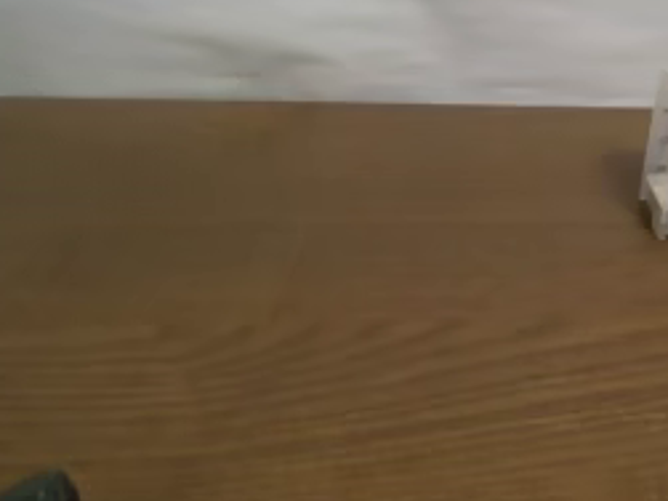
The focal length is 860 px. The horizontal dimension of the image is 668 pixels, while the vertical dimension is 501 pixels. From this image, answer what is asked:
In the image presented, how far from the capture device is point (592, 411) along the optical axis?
0.353m

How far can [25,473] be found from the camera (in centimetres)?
34.9

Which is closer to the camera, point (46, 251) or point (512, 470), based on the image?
point (512, 470)

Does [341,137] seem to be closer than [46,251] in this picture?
No

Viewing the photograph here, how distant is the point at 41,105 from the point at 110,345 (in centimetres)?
28.5

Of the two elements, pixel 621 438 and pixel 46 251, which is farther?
pixel 46 251

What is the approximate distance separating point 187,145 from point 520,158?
0.703 ft

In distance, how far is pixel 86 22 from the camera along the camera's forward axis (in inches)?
24.36

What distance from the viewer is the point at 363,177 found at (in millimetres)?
533

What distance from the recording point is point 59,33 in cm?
62.4

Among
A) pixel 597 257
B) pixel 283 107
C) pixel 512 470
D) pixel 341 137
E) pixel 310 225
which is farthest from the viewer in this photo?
pixel 283 107

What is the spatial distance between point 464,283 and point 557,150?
170 millimetres

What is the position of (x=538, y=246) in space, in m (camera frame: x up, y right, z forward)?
(0.002, 0.113, 0.462)

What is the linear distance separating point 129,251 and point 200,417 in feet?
0.444

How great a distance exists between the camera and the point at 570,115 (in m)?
0.605

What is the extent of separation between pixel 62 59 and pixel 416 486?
0.435 meters

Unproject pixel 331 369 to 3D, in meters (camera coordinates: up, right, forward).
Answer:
(-0.052, 0.001, 0.387)

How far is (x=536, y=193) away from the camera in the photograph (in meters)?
0.511

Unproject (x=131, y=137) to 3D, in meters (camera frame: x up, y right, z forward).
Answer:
(0.074, -0.126, 0.587)

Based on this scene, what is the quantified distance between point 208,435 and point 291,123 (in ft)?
0.963

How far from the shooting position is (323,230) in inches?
19.03

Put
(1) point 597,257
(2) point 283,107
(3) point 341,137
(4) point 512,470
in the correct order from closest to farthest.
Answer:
(4) point 512,470 < (1) point 597,257 < (3) point 341,137 < (2) point 283,107

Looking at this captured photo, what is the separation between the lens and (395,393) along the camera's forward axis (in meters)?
0.371
